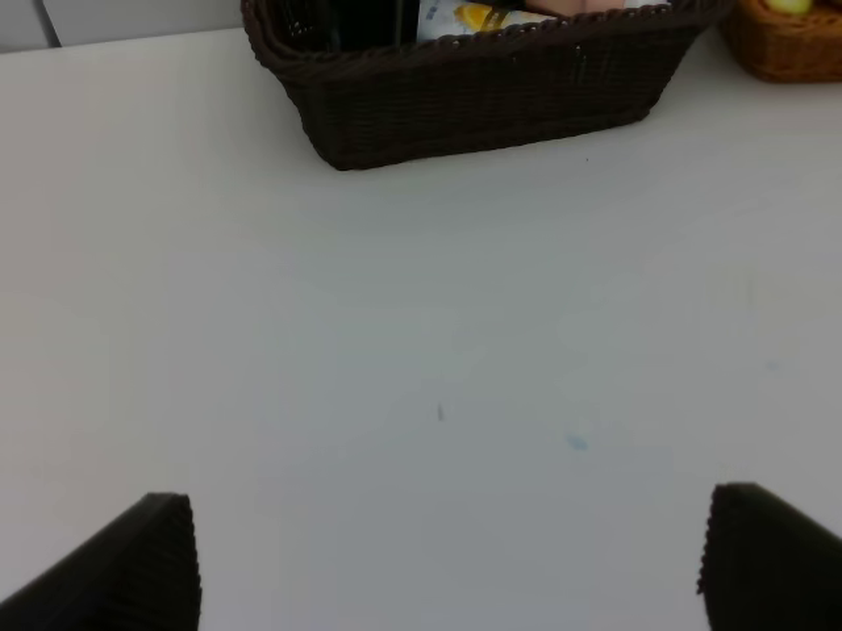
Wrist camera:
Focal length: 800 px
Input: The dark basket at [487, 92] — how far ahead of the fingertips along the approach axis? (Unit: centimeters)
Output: Estimated 41.6 cm.
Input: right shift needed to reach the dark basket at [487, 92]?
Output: yep
